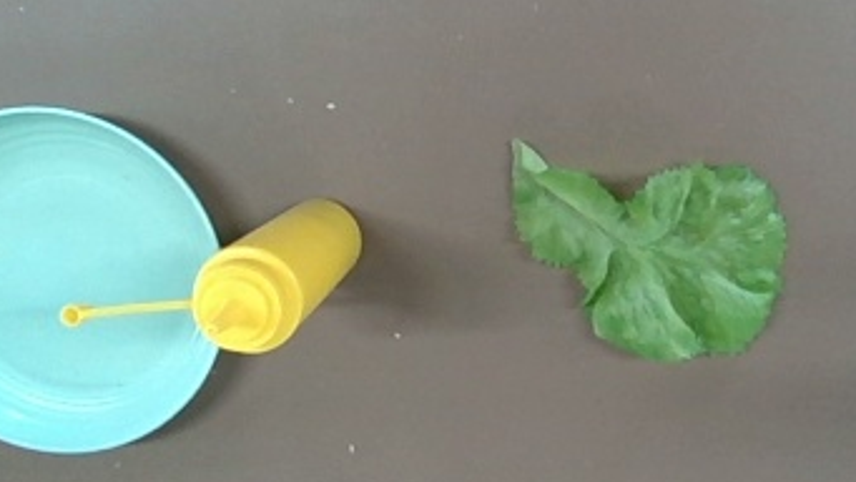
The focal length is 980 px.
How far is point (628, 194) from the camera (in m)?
0.547
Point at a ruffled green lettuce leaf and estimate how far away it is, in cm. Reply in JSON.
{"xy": [656, 257], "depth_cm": 54.3}
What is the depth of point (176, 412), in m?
0.578
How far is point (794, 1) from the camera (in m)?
0.526
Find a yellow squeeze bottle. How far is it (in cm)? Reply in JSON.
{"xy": [274, 277], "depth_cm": 40.7}
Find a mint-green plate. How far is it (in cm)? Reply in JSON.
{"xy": [48, 279], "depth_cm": 55.7}
